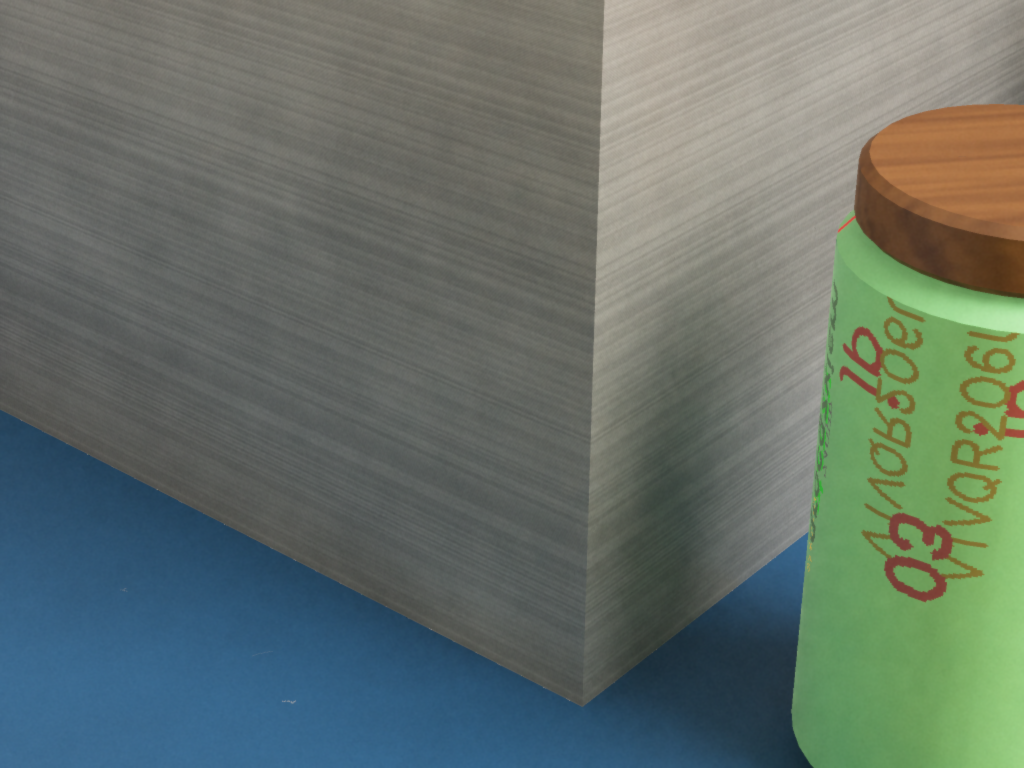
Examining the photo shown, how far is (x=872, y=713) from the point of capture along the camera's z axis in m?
0.443

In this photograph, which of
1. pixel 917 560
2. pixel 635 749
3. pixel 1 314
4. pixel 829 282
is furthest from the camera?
pixel 1 314

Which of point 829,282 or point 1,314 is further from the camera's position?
point 1,314

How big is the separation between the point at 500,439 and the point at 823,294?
0.341 feet

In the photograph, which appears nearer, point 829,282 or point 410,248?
point 410,248

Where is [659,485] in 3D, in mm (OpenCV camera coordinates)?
(36, 25, 491)

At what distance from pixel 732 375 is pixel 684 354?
0.087 ft

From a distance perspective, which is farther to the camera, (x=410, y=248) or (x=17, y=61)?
(x=17, y=61)

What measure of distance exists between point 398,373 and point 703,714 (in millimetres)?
113

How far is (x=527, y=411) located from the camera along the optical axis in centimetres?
46.9

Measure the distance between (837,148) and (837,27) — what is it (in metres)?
0.034

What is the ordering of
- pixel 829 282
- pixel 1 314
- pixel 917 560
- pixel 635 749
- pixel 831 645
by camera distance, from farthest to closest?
pixel 1 314 > pixel 829 282 > pixel 635 749 > pixel 831 645 > pixel 917 560

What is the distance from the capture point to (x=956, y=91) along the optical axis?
0.551 meters

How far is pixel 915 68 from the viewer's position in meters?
0.527

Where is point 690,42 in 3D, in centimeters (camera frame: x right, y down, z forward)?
(3.9, -7.5, 43.9)

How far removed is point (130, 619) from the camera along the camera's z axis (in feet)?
1.729

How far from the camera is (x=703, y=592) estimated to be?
52.8cm

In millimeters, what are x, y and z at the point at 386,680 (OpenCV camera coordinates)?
(-32, 75, 505)

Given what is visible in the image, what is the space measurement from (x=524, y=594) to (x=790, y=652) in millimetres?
74

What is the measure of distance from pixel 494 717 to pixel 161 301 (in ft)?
0.489

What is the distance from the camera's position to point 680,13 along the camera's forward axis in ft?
1.418

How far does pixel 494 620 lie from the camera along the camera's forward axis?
1.660 feet

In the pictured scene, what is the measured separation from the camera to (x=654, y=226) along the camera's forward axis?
0.451 m
